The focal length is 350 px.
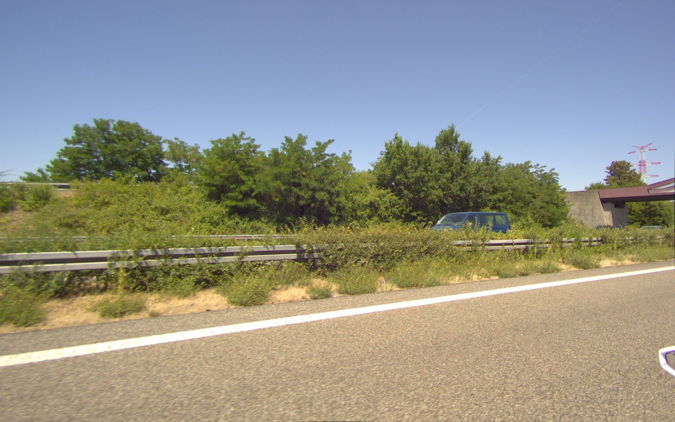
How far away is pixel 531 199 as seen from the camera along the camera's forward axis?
50.1m

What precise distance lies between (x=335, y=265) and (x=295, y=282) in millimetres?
1307

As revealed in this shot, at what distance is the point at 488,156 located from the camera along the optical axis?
4950cm

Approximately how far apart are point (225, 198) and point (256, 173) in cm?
373

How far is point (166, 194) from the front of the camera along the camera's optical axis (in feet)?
104

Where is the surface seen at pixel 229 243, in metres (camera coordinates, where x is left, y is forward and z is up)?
(2.30, 7.18, -0.59)

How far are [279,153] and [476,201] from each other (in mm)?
25553

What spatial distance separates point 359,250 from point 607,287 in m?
5.43

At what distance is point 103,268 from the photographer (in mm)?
6199

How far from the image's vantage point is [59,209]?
27.0 meters

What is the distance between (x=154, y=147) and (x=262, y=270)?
134 ft

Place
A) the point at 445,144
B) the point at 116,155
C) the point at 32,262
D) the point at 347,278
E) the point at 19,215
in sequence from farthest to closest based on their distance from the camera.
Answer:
the point at 445,144, the point at 116,155, the point at 19,215, the point at 347,278, the point at 32,262

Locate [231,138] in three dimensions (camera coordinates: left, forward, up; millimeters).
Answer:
(10438, 33324, 6922)

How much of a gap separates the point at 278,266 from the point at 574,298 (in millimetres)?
5820

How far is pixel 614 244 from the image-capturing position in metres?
15.2

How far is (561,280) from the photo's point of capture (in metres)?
8.26

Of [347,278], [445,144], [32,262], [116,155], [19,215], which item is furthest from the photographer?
[445,144]

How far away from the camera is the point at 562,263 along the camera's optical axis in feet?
36.6

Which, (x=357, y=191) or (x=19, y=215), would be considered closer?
(x=19, y=215)

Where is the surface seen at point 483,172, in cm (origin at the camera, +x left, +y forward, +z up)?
(-2133, 5154, 589)

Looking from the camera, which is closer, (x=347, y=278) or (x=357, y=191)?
(x=347, y=278)

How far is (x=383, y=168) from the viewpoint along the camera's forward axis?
134 feet

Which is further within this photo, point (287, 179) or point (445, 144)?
point (445, 144)
